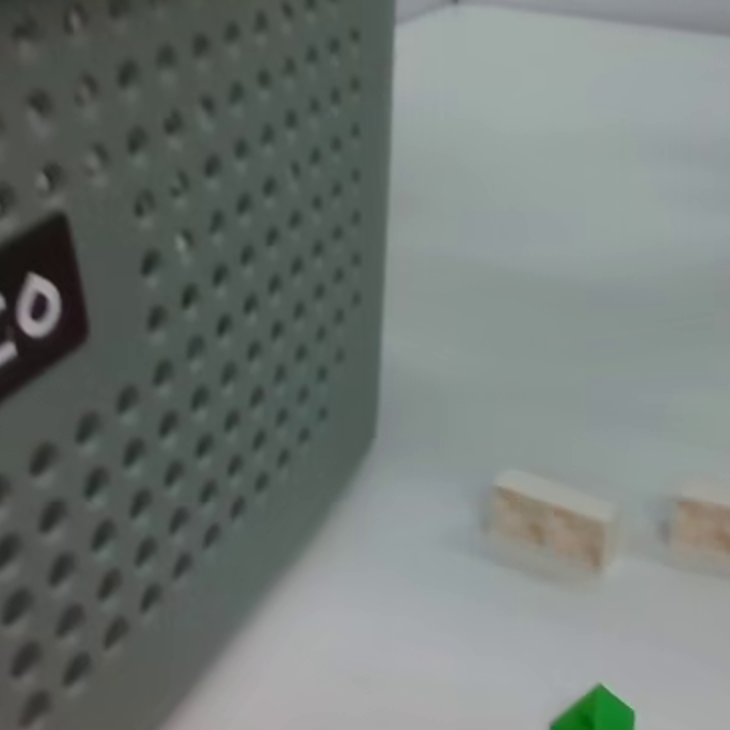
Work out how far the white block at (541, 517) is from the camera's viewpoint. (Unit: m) 0.299 m.
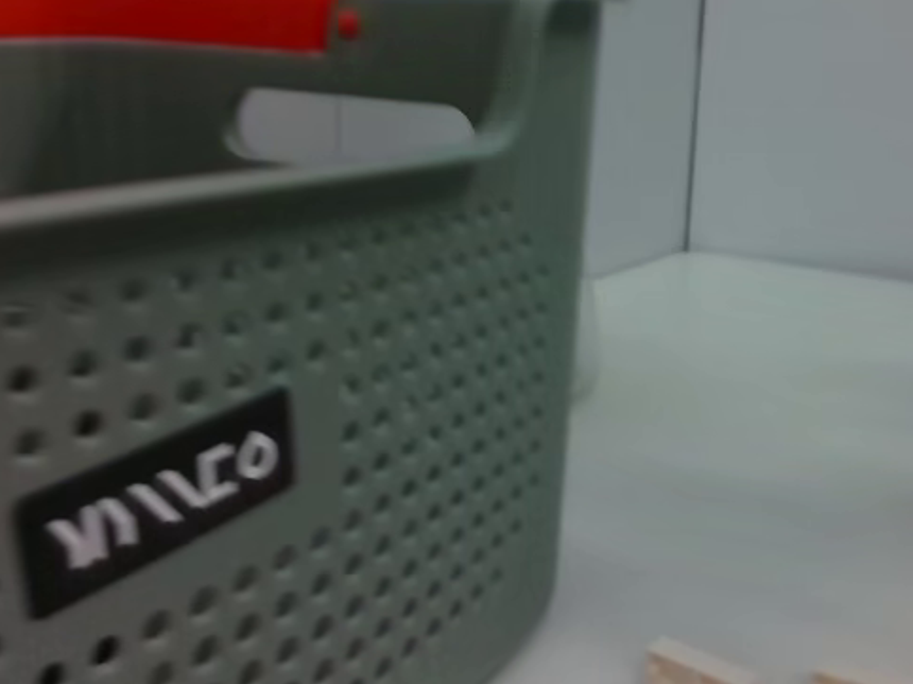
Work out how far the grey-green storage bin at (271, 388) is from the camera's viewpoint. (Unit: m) 0.219 m.
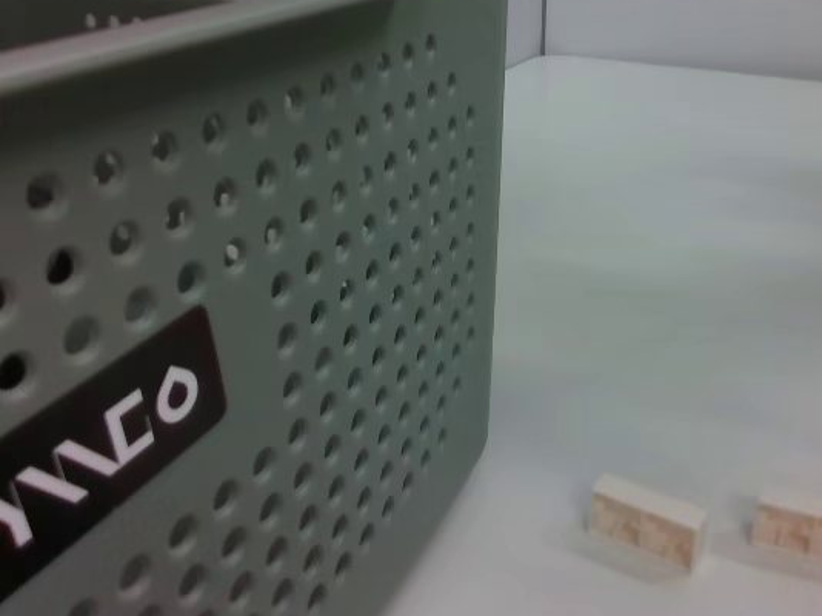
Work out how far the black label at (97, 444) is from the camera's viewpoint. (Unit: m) 0.130 m.
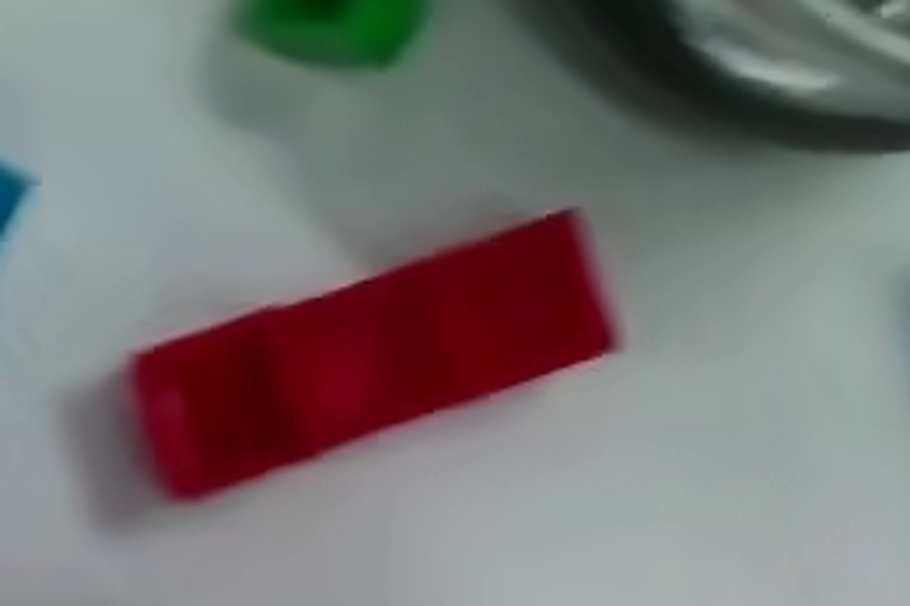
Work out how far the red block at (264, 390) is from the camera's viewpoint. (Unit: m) 0.219 m.
